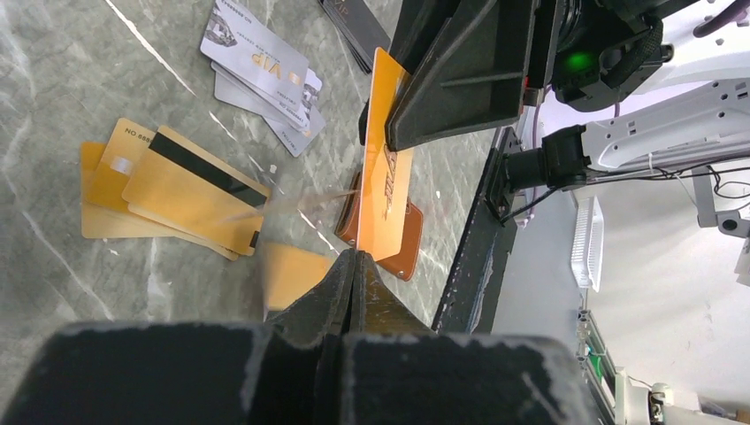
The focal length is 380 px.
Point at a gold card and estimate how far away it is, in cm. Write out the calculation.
Pixel: (186, 190)
Edges: (137, 163), (261, 222)
Size in pixels = sqrt((261 - 137)^2 + (222 - 163)^2) = 137 px
Physical size: about 8.7 cm
Distance from the camera = focal length * physical size / size in pixels = 380 * 8.7 / 137 = 24.1 cm
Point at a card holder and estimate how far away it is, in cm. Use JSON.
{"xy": [399, 265], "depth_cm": 38.5}
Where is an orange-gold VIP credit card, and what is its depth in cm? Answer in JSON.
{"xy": [386, 168], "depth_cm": 16.6}
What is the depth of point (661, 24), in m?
0.254
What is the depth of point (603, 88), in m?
0.277
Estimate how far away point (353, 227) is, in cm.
34.0
